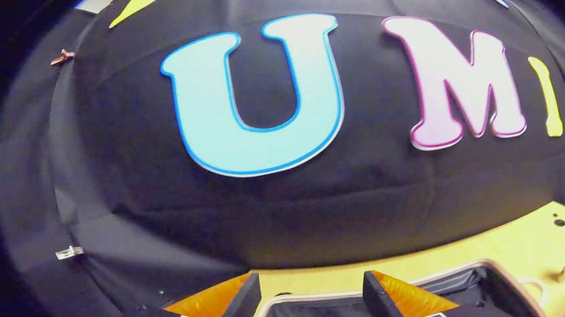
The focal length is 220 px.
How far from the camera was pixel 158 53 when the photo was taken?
0.340 meters

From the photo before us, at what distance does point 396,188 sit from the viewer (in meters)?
0.346

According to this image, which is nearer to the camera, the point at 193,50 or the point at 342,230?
the point at 193,50

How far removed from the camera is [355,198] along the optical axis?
363mm

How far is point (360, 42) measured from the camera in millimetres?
278

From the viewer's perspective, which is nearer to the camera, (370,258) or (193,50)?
(193,50)

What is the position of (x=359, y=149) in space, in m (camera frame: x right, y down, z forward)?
(0.123, -0.018, 0.328)

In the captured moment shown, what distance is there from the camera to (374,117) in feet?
1.014

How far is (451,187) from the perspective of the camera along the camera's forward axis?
330 mm

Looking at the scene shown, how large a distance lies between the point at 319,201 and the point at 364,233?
0.460 ft

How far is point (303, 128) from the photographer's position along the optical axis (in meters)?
0.323

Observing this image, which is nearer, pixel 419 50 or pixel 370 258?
pixel 419 50

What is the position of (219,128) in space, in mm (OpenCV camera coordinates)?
(-105, -57, 340)

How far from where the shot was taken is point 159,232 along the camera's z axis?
0.463 meters

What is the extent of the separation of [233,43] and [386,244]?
561 mm

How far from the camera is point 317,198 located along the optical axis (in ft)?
1.220

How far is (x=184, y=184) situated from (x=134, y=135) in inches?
6.68

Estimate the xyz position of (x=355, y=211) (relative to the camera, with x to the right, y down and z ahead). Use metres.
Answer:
(0.139, 0.114, 0.376)

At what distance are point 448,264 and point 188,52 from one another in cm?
76.0

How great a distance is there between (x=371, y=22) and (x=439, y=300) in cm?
41.0

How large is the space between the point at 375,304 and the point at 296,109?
29.5 cm
